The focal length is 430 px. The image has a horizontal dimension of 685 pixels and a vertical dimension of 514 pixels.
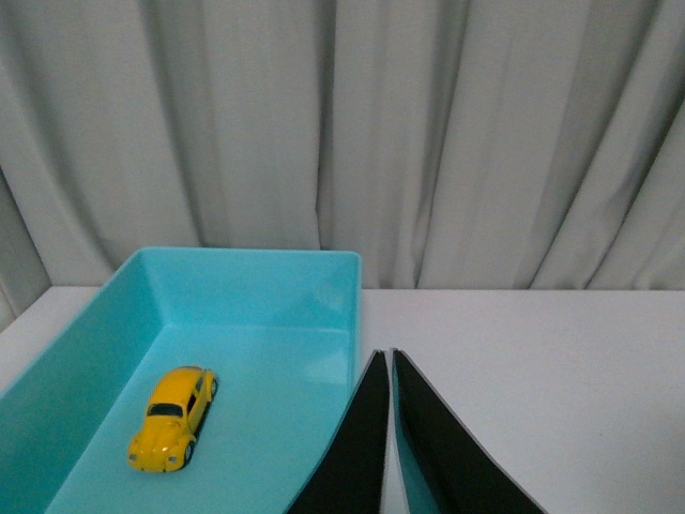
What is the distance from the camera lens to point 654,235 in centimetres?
51.7

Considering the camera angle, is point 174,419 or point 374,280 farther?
point 374,280

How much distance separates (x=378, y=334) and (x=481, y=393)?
12.8 centimetres

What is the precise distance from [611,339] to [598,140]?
0.228 meters

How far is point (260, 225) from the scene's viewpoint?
49.9cm

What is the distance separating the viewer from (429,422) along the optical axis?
0.241 ft

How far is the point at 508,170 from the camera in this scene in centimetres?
46.7

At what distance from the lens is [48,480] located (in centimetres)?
31.8

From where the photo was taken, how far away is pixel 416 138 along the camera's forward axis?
0.449 meters

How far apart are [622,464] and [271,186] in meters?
0.423

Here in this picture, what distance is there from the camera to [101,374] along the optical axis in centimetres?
38.1

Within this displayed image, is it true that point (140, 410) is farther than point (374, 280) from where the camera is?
No

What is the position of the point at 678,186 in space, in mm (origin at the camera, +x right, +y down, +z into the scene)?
(379, -86, 477)

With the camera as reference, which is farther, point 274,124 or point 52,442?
point 274,124

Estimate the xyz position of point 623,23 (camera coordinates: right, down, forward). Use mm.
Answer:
(271, -232, 409)

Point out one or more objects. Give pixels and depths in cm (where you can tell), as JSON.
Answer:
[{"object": "tray", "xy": [252, 281]}, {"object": "yellow beetle toy", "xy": [173, 416], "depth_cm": 34.4}]

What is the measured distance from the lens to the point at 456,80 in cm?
41.8

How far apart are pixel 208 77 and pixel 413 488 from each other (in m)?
0.438
